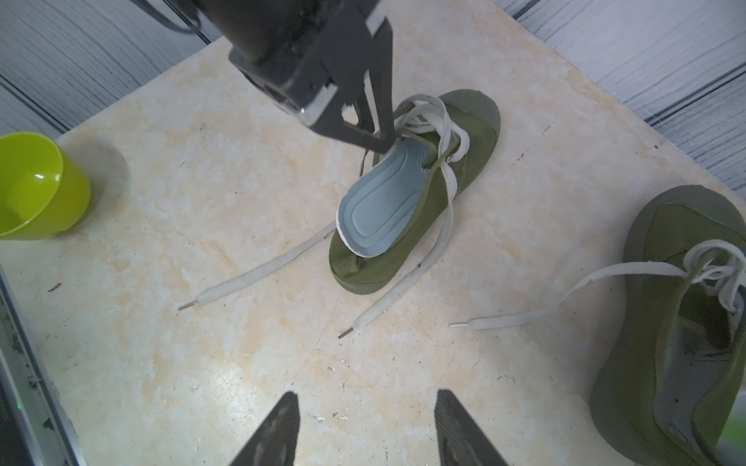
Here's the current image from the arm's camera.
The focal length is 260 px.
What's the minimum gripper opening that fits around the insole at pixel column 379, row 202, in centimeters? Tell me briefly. 5.4 centimeters, roughly.
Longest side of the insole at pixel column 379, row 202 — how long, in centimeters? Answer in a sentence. That's around 11.4 centimeters.
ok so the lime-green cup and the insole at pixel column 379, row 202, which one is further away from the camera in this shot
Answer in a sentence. That would be the lime-green cup.
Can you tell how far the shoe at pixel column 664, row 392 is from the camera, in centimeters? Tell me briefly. 21.9 centimeters from the camera.
